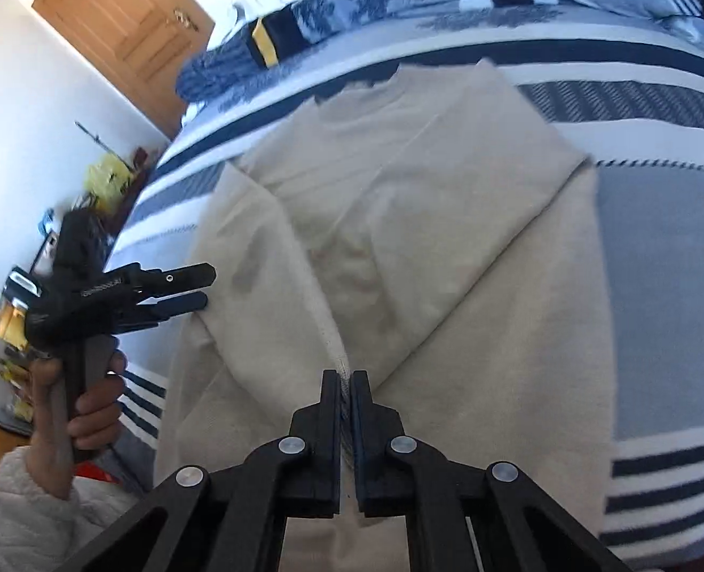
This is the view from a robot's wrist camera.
Question: How far apart are point <378, 147> and point <483, 125> in real space, point to point? In centimeters, please.
Answer: Around 12.0 centimeters

Question: How far apart are point <300, 203> and point <445, 184> in real space, point to point? In centimeters, please.
Answer: Around 15.8 centimeters

Question: How far apart are point <449, 251> and point <350, 73> in real space, point to point? In centimeters, please.
Answer: Around 46.6 centimeters

Question: In this picture, how far from the camera is point <483, 125>? In centimeters, please.
Answer: Around 29.4 centimeters

Question: How far is point <424, 315> from where the picture was taken? In centimeters, please.
Answer: Around 22.8 centimeters

